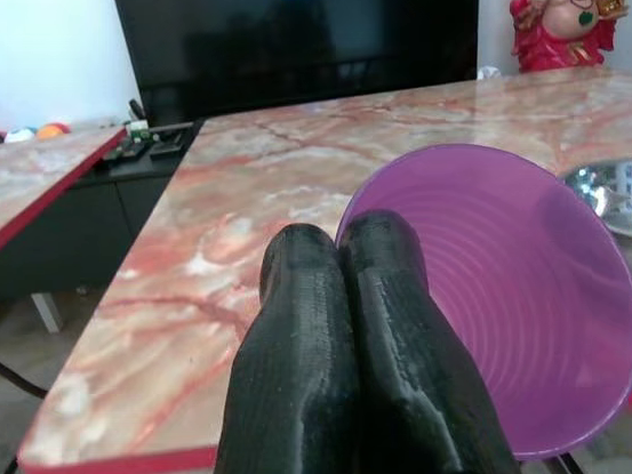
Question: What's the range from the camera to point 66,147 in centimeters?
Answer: roughly 89.6 cm

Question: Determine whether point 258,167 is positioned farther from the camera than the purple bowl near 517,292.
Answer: yes

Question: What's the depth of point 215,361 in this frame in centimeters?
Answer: roughly 30.9 cm

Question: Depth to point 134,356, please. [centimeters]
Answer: roughly 32.3 cm

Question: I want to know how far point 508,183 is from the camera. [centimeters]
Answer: roughly 13.5 cm

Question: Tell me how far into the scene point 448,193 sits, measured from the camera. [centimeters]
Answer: roughly 14.1 cm

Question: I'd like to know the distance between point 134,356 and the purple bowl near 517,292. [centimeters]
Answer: roughly 27.0 cm

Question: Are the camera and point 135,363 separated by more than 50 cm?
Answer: no

